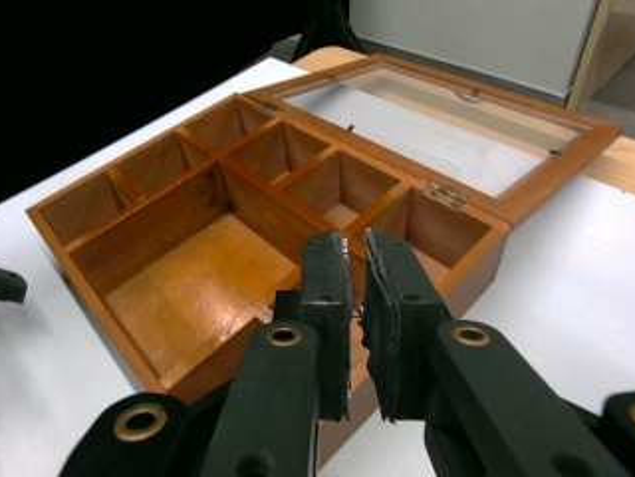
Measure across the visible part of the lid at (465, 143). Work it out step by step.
Actual size ≈ 25.8 cm
Opposite edges: (273, 85), (569, 175)
Size in the image = √((569 - 273)² + (175 - 85)²) = 309 px
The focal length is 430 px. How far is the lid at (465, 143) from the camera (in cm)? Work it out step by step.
Distance = focal length × actual size / size in the image = 430 × 25.8 / 309 = 35.9 cm
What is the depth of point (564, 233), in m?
0.292
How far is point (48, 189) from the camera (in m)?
0.403
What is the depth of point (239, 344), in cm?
22.1
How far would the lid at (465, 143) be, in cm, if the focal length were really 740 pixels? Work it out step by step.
Distance = focal length × actual size / size in the image = 740 × 25.8 / 309 = 61.8 cm
